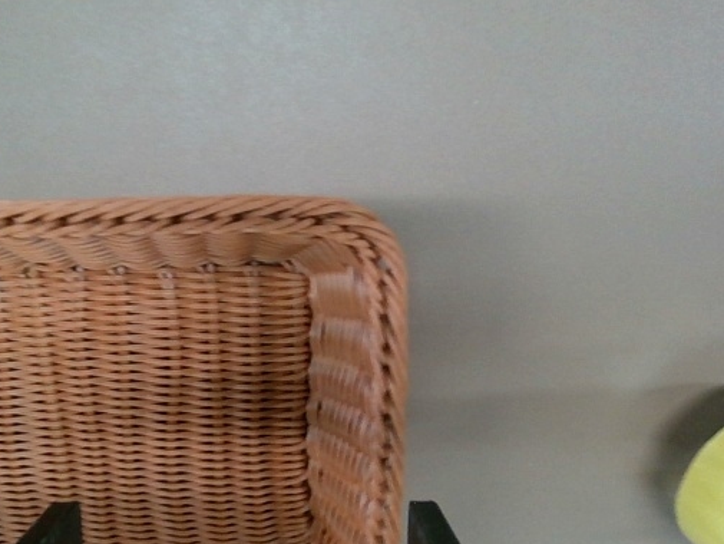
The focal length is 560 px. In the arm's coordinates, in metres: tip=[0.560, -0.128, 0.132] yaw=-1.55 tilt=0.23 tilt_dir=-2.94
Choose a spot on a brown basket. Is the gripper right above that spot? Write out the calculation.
Brown basket: pixel (177, 365)
Spot straight below the gripper: (249, 348)
Error right in the image ≈ -0.038 m
Error up in the image ≈ -0.008 m
Image right, in the arm's axes = (cos(yaw), sin(yaw)) = (cos(-1.55), sin(-1.55)) = (0.021, -1.000)
Image up, in the arm's axes = (-sin(yaw), cos(yaw)) = (1.000, 0.021)
Move = error right × image right + error up × image up = -0.038 × (0.021, -1.000) + (-0.008) × (1.000, 0.021) = (-0.009, 0.038) m
Target = tip + move = (0.560, -0.128) + (-0.009, 0.038) = (0.551, -0.090) m
Distance to move = √((-0.009)² + 0.038²) = 0.039 m
Lined up (within 0.02 m)? 0.039 ≥ 0.02, so no
